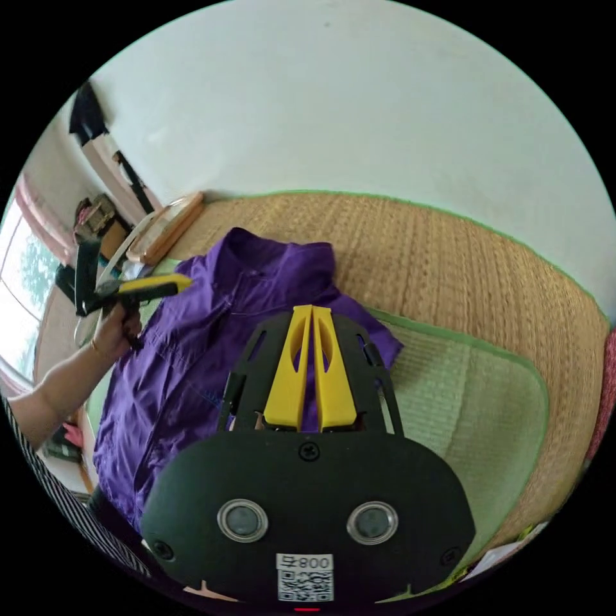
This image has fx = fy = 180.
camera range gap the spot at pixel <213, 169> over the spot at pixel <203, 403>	202 millimetres
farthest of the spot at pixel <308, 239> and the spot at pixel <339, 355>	the spot at pixel <308, 239>
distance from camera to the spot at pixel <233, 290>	301 millimetres
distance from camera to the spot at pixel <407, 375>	192 millimetres
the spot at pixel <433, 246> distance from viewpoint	257 millimetres
